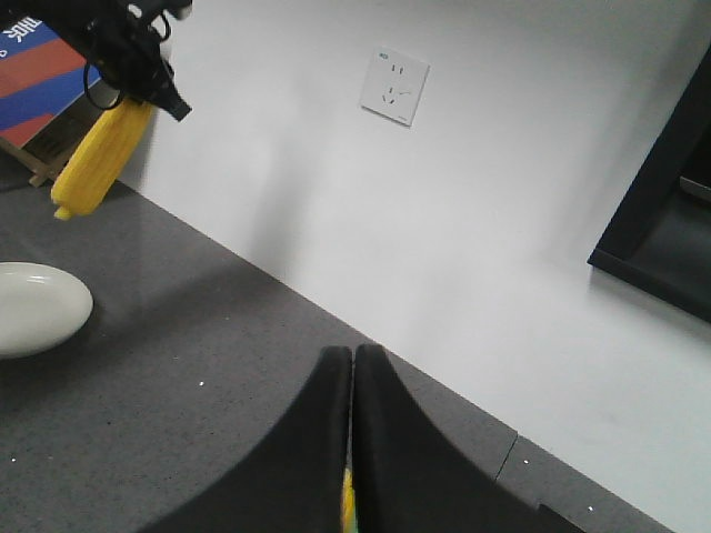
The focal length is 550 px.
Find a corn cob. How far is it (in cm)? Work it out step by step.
Pixel: (100, 158)
Opposite edges: (60, 219), (136, 102)
Size in the image = sqrt((136 - 60)**2 + (219 - 102)**2) = 140 px
Real size ~ 15.2 cm
Distance from the camera = focal length * real size / size in the image = 550 * 15.2 / 140 = 59.7 cm
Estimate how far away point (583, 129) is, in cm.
65.7
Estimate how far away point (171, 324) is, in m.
0.807
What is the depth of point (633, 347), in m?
0.702
